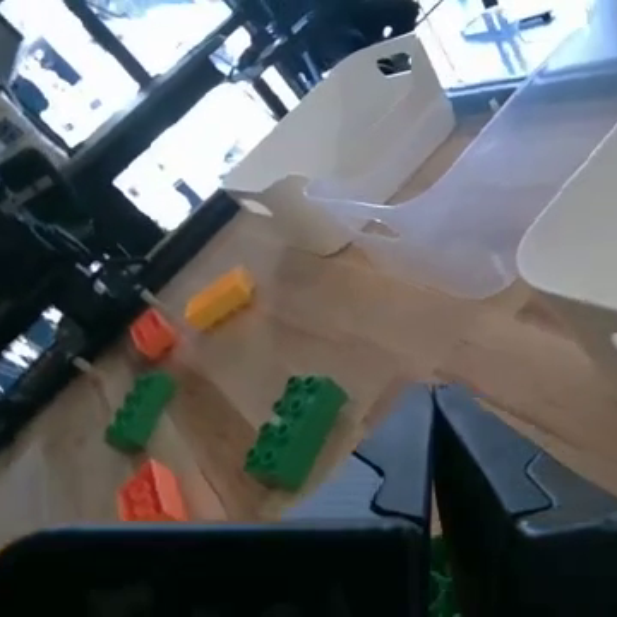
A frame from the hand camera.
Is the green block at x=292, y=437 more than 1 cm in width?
Yes.
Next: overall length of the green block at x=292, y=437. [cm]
Estimated 7 cm.
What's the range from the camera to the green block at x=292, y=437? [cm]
I'd estimate 30 cm.
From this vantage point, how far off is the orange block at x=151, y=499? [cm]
Maybe 34 cm.
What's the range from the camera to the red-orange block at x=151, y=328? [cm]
Roughly 55 cm.
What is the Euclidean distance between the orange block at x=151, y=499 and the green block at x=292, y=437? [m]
0.11 m
